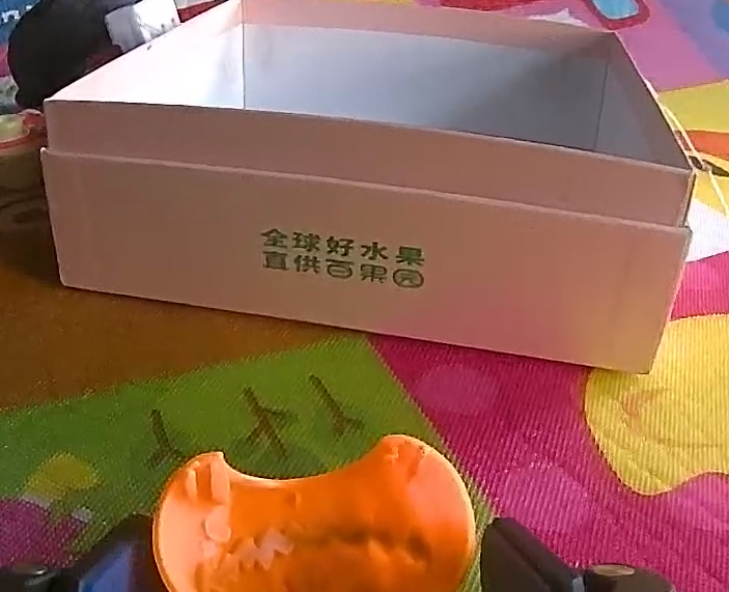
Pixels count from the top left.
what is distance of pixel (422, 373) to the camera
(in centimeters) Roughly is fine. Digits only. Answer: 23
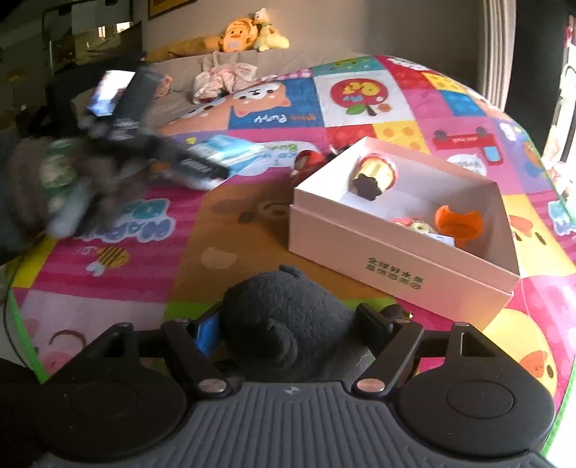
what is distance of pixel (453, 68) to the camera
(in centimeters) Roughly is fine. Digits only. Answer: 97
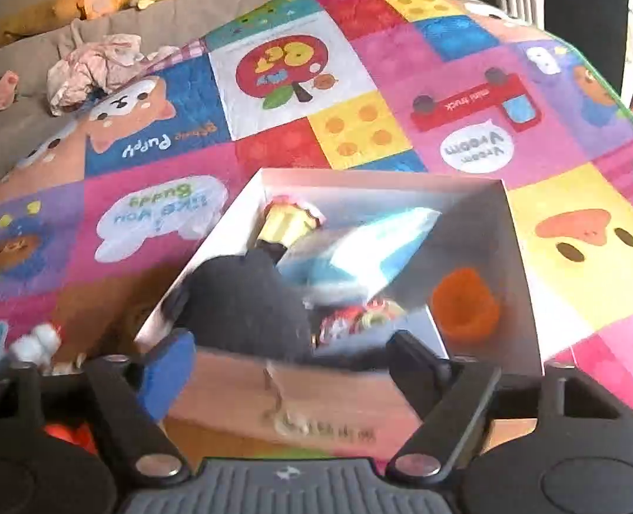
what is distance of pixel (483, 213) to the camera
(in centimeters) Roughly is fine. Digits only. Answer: 32
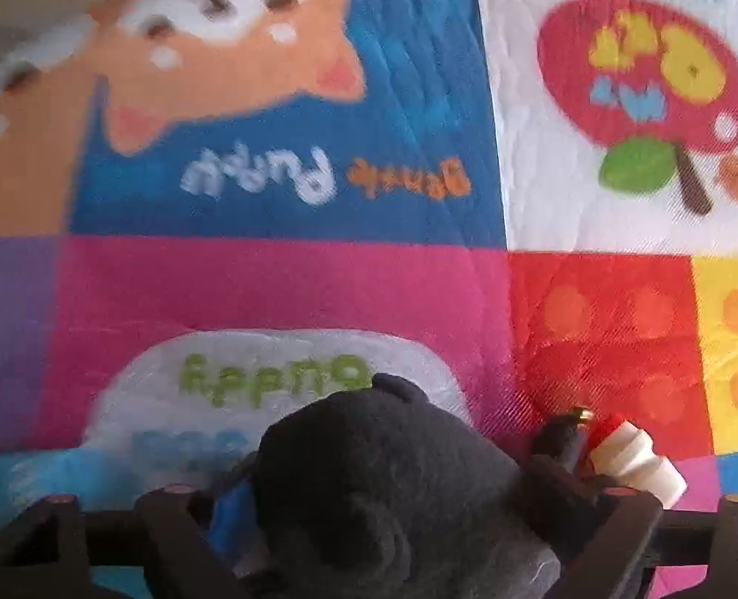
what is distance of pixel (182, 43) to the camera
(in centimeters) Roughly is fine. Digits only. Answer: 24
